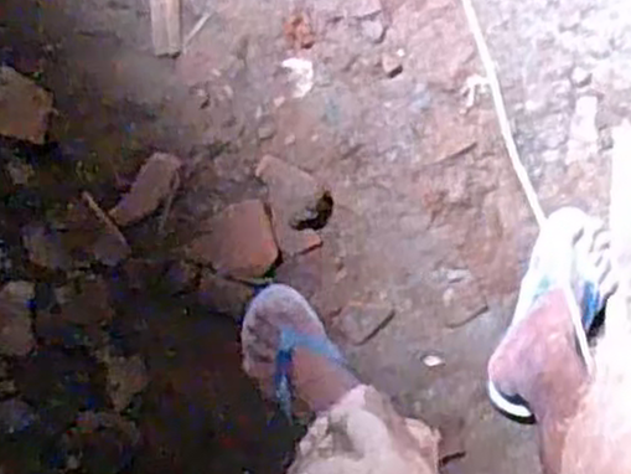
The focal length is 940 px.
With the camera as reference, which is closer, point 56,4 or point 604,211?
point 56,4

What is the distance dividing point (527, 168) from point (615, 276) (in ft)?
0.53

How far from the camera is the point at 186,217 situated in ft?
3.50

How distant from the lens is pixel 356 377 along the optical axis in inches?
43.12

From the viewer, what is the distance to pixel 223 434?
1.09 m

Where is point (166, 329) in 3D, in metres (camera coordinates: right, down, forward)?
(-0.172, 0.107, 1.084)

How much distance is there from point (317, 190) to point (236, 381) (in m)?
0.24

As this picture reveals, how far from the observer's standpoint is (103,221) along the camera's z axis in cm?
105.7

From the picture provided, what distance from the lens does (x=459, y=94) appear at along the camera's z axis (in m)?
1.08

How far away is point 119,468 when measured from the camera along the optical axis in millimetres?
1082

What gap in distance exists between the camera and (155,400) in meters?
1.09

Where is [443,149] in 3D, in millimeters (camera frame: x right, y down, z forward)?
(147, -101, 1093)

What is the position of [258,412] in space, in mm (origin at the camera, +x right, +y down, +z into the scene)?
(-66, 201, 1088)

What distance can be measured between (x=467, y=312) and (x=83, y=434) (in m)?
0.47

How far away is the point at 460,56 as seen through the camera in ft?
3.51

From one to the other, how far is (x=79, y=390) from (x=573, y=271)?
0.58m

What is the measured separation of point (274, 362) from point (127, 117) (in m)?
0.32

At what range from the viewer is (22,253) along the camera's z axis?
1.05 m

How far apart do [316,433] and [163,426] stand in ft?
1.35
